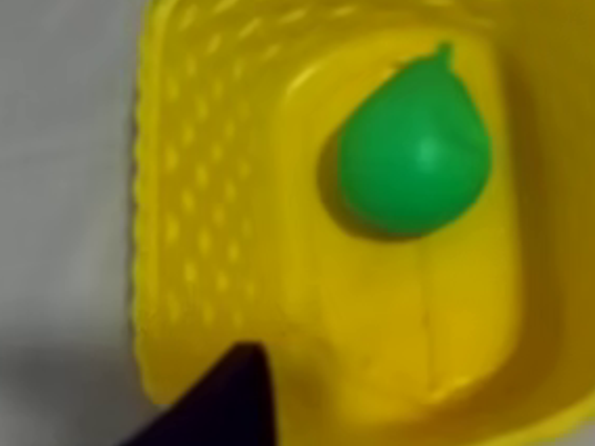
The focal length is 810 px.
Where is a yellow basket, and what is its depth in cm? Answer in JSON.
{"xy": [438, 336], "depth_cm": 37.8}
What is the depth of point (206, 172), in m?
0.36
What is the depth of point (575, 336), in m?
0.35
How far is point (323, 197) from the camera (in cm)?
40.4
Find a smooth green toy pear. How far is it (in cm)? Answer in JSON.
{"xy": [413, 139], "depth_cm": 33.5}
